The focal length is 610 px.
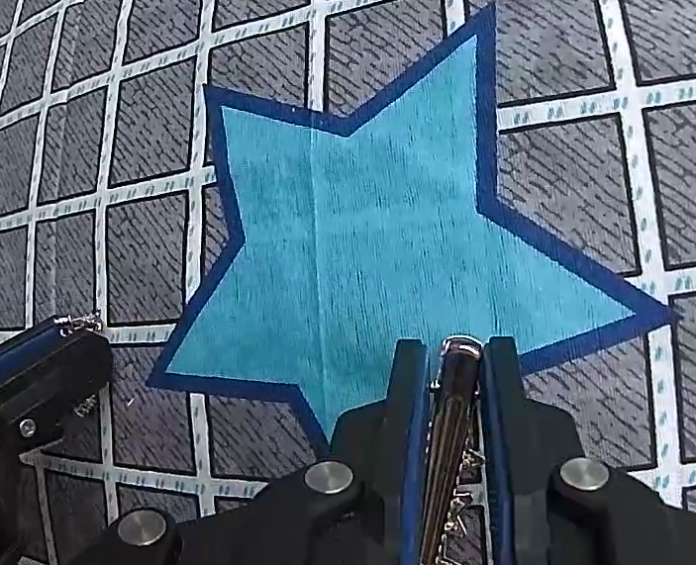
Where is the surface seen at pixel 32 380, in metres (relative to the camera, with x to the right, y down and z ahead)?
(-0.086, 0.028, 0.149)

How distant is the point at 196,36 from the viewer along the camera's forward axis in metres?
0.180

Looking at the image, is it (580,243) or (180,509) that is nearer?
(580,243)

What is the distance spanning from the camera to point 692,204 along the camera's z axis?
0.389ft

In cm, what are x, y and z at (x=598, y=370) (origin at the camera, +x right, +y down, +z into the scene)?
(5.4, 2.0, 12.5)

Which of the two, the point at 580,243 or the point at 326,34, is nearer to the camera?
the point at 580,243

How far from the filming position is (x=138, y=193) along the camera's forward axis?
7.17 inches

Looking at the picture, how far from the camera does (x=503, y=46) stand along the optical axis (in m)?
0.139

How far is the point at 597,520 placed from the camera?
66mm

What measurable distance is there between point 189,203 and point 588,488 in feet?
0.452

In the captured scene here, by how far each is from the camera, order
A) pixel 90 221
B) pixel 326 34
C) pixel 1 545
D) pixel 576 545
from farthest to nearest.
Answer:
pixel 90 221 > pixel 326 34 > pixel 1 545 > pixel 576 545

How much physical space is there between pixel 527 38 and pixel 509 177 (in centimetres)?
3.6

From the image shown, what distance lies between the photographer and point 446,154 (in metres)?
0.143

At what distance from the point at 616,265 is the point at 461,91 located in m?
0.056

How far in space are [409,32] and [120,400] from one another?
0.138 metres

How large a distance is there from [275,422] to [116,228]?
81 millimetres

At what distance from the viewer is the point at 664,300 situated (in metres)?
0.120

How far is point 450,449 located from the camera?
12.2 cm

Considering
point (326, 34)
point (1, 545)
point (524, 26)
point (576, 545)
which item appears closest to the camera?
point (576, 545)

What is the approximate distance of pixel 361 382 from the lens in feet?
0.483

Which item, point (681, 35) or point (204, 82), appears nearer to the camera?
point (681, 35)

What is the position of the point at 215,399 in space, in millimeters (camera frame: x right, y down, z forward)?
(-37, 32, 164)

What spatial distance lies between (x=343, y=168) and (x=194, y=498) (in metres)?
0.102
